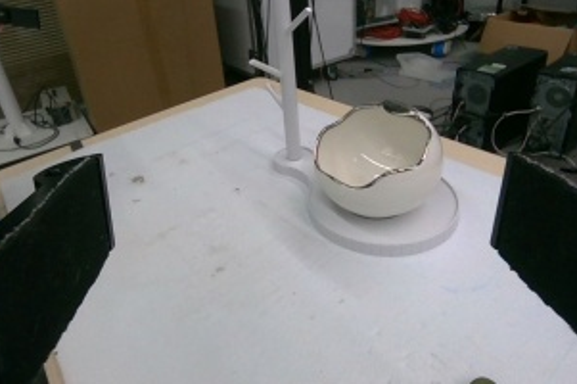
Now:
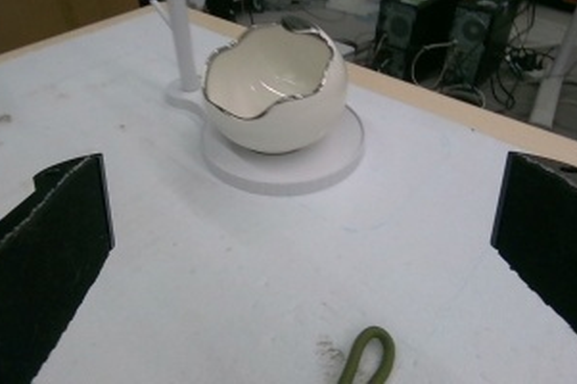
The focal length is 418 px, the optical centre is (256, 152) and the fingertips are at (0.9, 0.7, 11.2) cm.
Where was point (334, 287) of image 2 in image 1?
[441, 340]
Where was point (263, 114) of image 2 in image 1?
[371, 184]
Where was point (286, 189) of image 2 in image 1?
[388, 250]
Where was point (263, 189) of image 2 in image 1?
[368, 249]
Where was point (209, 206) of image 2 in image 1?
[321, 262]
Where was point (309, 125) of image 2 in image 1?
[409, 194]
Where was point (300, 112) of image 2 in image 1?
[401, 183]
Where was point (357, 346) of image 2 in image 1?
out of view
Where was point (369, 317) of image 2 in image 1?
[476, 370]
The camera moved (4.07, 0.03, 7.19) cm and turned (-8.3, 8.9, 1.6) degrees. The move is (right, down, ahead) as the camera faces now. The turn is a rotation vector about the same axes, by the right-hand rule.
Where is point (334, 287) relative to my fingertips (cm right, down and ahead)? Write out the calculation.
Match in image 1: (441, 340)
Lens distortion: small
Without the rotation = (441, 340) rotated by (8.3, -8.9, -1.6) degrees = (365, 260)
Shift in x = 365 - 334 = 31 px
Pixels from centre = 365 - 256 = 109 px
Depth = (focal length * move right - pixels from centre * move ahead) / shift = (418 * 4.07 - 109 * 7.19) / 31 = (1701.26 - 783.71) / 31 = 917.55 / 31 = 29.6 cm
Right of the camera = (x - centre x) * depth / focal length = (334 - 256) * 29.6 / 418 = 5.5 cm
Down from the camera = (y - centre y) * depth / focal length = (287 - 152) * 29.6 / 418 = 9.6 cm
From the fingertips = (right, down, depth) - fingertips = (5.5, 9.6, 29.6) - (0.9, 0.7, 11.2) = (4.6, 8.9, 18.4) cm
Between the fingers? no
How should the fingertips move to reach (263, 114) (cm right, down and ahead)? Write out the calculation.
Match in image 1: (371, 184)
Lens distortion: small
Without the rotation = (371, 184) rotated by (8.3, -8.9, -1.6) degrees = (303, 121)
Shift in x = 303 - 263 = 40 px
Pixels from centre = 303 - 256 = 47 px
Depth = (focal length * move right - pixels from centre * move ahead) / shift = (418 * 4.07 - 47 * 7.19) / 40 = (1701.26 - 337.93) / 40 = 1363.33 / 40 = 34.1 cm
Right of the camera = (x - centre x) * depth / focal length = (263 - 256) * 34.1 / 418 = 0.6 cm
Down from the camera = (y - centre y) * depth / focal length = (114 - 152) * 34.1 / 418 = -3.1 cm
From the fingertips = (right, down, depth) - fingertips = (0.6, -3.1, 34.1) - (0.9, 0.7, 11.2) = (-0.3, -3.8, 22.9) cm
Between the fingers? no
